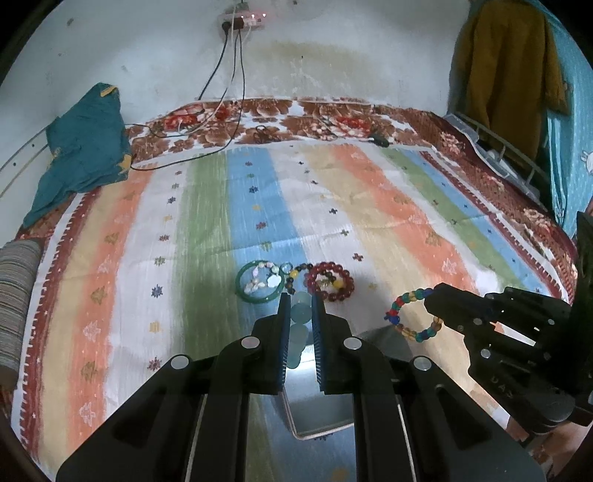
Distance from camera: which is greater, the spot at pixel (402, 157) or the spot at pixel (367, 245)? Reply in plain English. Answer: The spot at pixel (402, 157).
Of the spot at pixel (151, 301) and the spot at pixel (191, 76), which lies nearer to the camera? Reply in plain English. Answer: The spot at pixel (151, 301), I think.
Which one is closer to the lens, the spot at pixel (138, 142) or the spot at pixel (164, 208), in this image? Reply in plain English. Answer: It's the spot at pixel (164, 208).
